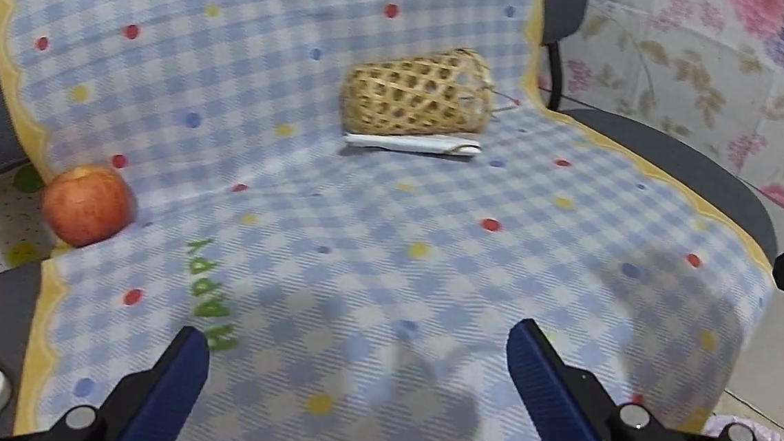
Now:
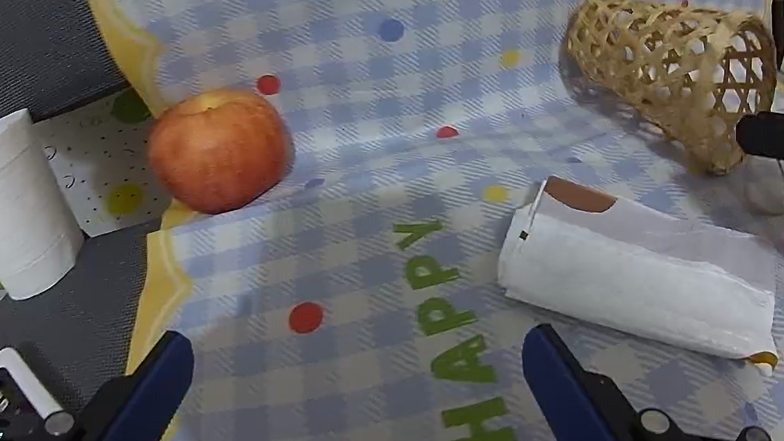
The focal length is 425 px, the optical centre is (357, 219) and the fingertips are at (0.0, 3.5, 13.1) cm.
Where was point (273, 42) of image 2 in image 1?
[120, 132]
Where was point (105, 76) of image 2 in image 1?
[15, 153]
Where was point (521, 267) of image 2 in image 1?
[255, 257]
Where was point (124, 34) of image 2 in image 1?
[27, 126]
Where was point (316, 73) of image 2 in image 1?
[148, 152]
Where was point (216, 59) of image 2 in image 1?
[85, 144]
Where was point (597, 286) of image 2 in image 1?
[304, 262]
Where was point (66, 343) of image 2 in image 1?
out of view
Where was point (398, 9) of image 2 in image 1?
[196, 105]
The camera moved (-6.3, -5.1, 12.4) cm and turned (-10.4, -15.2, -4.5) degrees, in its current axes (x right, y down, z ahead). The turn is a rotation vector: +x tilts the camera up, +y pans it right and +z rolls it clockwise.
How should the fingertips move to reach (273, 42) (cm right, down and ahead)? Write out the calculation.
Match in image 1: (120, 132)
Lens distortion: too large to triangulate
Depth ≈ 23.5 cm
Right of the camera ≈ -5.0 cm
Down from the camera ≈ -10.6 cm
From the fingertips = (right, down, depth) - fingertips = (-5.0, -10.6, 23.5) - (0.0, 3.5, 13.1) = (-5.0, -14.1, 10.4) cm
If I closed now, would that point be between the fingertips? no
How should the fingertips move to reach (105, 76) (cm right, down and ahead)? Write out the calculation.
Match in image 1: (15, 153)
Lens distortion: too large to triangulate
Depth ≈ 22.1 cm
Right of the camera ≈ -15.7 cm
Down from the camera ≈ -9.0 cm
From the fingertips = (right, down, depth) - fingertips = (-15.7, -9.0, 22.1) - (0.0, 3.5, 13.1) = (-15.7, -12.5, 9.0) cm
If I closed now, would that point be between the fingertips? no
